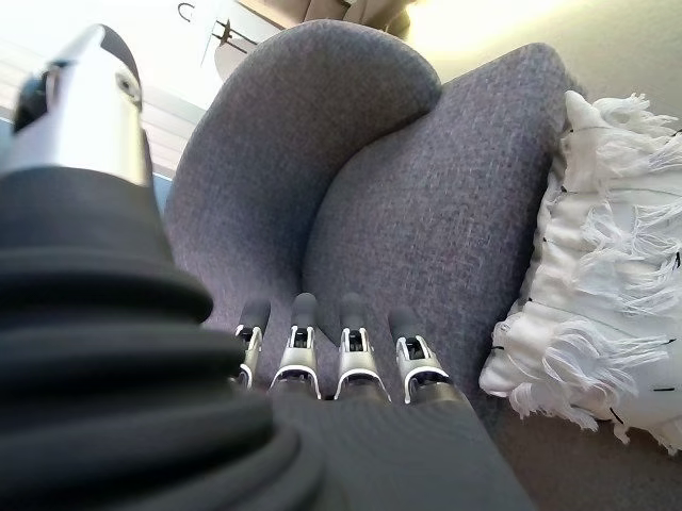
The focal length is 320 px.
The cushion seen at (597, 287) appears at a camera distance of 33.9 centimetres.
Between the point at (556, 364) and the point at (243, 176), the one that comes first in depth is the point at (556, 364).
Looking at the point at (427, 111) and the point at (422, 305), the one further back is the point at (427, 111).
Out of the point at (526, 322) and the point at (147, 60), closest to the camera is the point at (526, 322).
